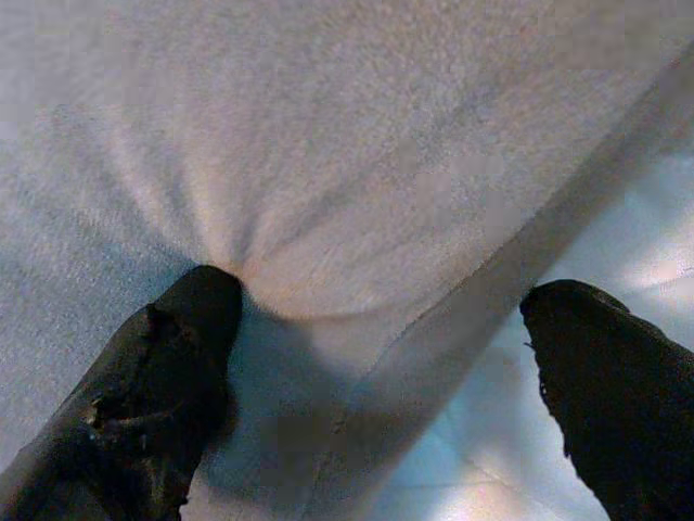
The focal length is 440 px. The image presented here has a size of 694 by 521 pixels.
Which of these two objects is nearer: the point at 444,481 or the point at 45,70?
the point at 45,70

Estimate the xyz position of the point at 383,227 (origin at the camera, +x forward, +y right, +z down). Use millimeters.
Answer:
(77, 7, -6)

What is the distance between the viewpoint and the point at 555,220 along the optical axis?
0.280 feet

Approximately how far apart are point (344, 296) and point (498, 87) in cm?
4.6

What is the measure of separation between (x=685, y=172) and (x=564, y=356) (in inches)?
1.90

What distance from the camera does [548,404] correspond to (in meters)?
0.09

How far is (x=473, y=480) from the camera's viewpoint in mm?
125

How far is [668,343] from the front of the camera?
7.3cm

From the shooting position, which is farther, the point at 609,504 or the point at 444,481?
the point at 444,481

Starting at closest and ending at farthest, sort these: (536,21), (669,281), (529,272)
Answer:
(536,21), (529,272), (669,281)

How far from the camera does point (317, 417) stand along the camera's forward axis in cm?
10.1

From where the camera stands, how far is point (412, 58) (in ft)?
0.20

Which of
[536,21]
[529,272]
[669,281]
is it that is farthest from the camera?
[669,281]

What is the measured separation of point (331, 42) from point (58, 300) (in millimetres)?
73

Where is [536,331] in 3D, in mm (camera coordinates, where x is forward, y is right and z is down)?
(93, 41, 15)

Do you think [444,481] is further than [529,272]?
Yes

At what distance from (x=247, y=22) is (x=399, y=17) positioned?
0.070 ft

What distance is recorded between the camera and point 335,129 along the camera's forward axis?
2.67 inches

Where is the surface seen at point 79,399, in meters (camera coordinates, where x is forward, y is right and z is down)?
(0.060, -0.036, 0.019)

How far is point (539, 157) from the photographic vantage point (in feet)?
0.24

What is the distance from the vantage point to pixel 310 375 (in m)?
0.10

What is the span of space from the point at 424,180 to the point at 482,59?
0.02 metres

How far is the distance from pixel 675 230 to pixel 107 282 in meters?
0.13
